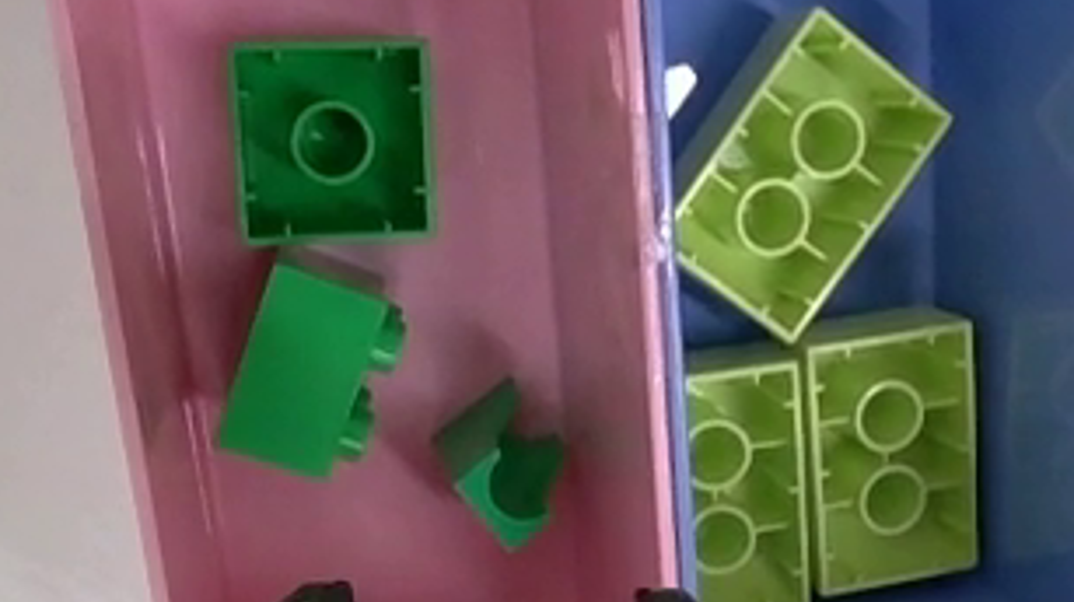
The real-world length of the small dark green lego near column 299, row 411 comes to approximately 0.033 meters.
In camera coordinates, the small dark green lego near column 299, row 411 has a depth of 0.220 meters.
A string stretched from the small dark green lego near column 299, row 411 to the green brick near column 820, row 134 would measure 0.102 meters.
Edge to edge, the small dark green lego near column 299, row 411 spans 0.019 meters.
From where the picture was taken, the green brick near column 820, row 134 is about 0.238 meters away.
